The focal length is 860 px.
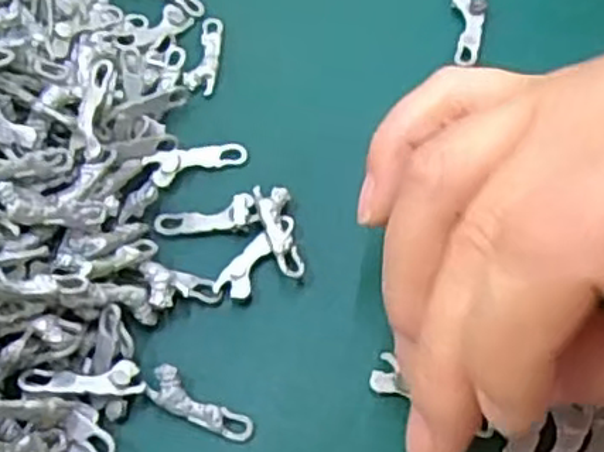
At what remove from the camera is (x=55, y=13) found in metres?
0.24

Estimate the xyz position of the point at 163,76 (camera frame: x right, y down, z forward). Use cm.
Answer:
(-4.0, -4.3, 24.8)

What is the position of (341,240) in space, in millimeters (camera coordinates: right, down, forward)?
(11, 4, 232)

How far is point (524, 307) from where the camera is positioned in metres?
0.14

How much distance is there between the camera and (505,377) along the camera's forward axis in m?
0.15

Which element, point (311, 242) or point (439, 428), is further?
point (311, 242)

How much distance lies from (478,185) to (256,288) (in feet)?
0.24

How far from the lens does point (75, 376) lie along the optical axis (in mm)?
203

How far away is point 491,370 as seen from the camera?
15.3 centimetres

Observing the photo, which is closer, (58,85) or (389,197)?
(389,197)

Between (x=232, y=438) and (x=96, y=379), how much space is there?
3.5 cm

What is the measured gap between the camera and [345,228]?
0.23 meters

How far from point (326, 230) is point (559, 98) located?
79 millimetres

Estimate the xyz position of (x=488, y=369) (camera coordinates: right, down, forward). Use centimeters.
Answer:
(3.3, 2.5, 15.3)

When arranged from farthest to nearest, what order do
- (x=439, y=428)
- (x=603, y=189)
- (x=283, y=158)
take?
1. (x=283, y=158)
2. (x=439, y=428)
3. (x=603, y=189)

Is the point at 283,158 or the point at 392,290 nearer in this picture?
the point at 392,290

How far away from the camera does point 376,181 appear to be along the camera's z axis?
19.8 centimetres

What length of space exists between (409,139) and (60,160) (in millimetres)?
86

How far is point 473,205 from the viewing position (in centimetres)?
17.2

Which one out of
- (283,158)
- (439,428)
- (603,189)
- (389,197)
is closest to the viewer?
(603,189)

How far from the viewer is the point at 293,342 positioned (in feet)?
0.71

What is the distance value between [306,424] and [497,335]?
0.07 meters

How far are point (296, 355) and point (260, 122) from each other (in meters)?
0.07
